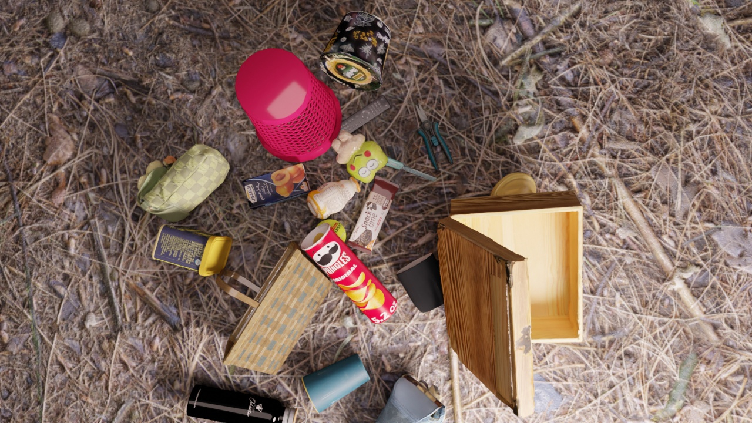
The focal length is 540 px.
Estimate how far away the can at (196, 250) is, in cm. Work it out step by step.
Edge pixels: (155, 241), (227, 259)
Actual size ≈ 14.4 cm
Size in the image = √((227 - 155)² + (259 - 241)²) = 74 px
Distance from the camera = focal length × actual size / size in the image = 540 × 14.4 / 74 = 105.1 cm
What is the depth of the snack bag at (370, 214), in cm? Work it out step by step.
Edge pixels: (387, 180), (357, 250)
Actual size ≈ 15.9 cm
Size in the image = √((387 - 357)² + (250 - 180)²) = 76 px
Distance from the camera = focal length × actual size / size in the image = 540 × 15.9 / 76 = 113.0 cm
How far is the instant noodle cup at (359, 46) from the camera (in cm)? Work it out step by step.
Edge pixels: (356, 11), (356, 89)
Actual size ≈ 15.7 cm
Size in the image = 89 - 11 = 78 px
Distance from the camera = focal length × actual size / size in the image = 540 × 15.7 / 78 = 108.7 cm
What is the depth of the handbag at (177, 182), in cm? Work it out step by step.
Edge pixels: (144, 211), (212, 147)
Actual size ≈ 18.4 cm
Size in the image = √((212 - 144)² + (211 - 147)²) = 93 px
Distance from the camera = focal length × actual size / size in the image = 540 × 18.4 / 93 = 106.8 cm
